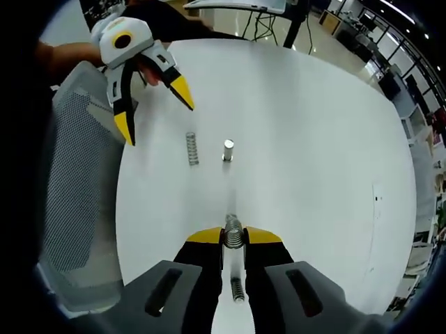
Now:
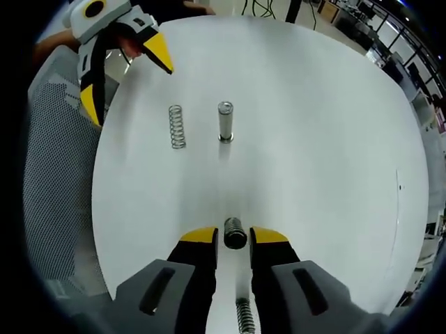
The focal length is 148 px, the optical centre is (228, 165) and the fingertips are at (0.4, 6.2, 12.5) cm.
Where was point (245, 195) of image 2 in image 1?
[240, 202]
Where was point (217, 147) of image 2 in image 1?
[221, 164]
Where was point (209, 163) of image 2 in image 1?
[214, 176]
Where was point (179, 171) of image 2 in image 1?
[193, 181]
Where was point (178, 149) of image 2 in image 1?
[193, 165]
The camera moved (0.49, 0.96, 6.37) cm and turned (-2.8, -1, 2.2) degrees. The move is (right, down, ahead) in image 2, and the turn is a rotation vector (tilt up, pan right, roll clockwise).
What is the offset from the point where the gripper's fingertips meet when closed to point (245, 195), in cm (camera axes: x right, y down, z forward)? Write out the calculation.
Match in image 1: (240, 202)
Lens distortion: small
Corrected for the turn = (240, 202) rotated by (2.8, 1, -2.2) degrees = (244, 194)
Disparity in x = 244 - 245 = -1 px, too small to triangulate
Estimated depth ≈ 14.6 cm
Right of the camera = (x - centre x) * depth / focal length = (245 - 228) * 14.6 / 148 = 1.7 cm
Down from the camera = (y - centre y) * depth / focal length = (195 - 165) * 14.6 / 148 = 3.0 cm
Offset = (right, down, depth) - fingertips = (1.7, 3.0, 14.6) - (0.4, 6.2, 12.5) = (1.3, -3.2, 2.1) cm
Between the fingers? no
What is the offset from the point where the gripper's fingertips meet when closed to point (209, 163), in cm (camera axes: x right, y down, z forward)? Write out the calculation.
Match in image 1: (214, 176)
Lens distortion: small
Corrected for the turn = (214, 176) rotated by (2.8, 1, -2.2) degrees = (217, 169)
Disparity in x = 217 - 209 = 8 px, too small to triangulate
Estimated depth ≈ 15.4 cm
Right of the camera = (x - centre x) * depth / focal length = (209 - 228) * 15.4 / 148 = -2.0 cm
Down from the camera = (y - centre y) * depth / focal length = (163 - 165) * 15.4 / 148 = -0.2 cm
Offset = (right, down, depth) - fingertips = (-2.0, -0.2, 15.4) - (0.4, 6.2, 12.5) = (-2.4, -6.4, 2.9) cm
Between the fingers? no
